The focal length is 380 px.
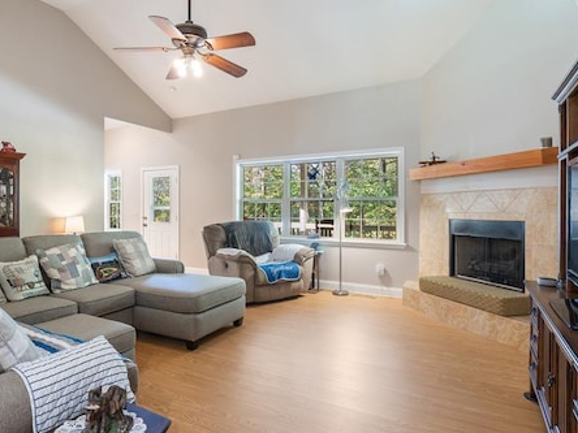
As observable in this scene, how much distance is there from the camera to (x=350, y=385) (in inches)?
105

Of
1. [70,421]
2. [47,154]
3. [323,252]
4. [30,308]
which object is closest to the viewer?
[70,421]

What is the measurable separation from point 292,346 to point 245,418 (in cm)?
120

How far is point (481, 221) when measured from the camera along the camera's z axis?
14.3 ft

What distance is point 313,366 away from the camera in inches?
117

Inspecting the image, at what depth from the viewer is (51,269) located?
9.92ft

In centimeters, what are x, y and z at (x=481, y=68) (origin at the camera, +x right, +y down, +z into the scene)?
(205, -161, 436)

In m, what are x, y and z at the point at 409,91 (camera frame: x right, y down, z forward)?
(1.55, -1.65, 5.19)

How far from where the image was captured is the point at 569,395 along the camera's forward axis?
65.3 inches

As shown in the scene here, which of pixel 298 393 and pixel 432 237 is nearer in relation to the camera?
pixel 298 393

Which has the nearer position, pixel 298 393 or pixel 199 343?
pixel 298 393

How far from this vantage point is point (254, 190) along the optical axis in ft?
20.6

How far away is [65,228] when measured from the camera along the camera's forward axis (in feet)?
15.4

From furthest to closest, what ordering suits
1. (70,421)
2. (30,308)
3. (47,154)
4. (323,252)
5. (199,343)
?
(323,252), (47,154), (199,343), (30,308), (70,421)

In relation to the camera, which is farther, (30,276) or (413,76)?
(413,76)

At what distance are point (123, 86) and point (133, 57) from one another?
0.58 metres

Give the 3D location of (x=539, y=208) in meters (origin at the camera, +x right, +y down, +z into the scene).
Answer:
(2.32, -0.08, 3.85)

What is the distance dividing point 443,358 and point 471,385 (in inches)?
18.5

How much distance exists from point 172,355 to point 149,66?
14.6ft

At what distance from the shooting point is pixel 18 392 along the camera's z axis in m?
1.22

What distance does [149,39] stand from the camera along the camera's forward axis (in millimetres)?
4966

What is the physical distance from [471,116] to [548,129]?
86 cm

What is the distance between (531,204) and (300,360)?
2692 millimetres
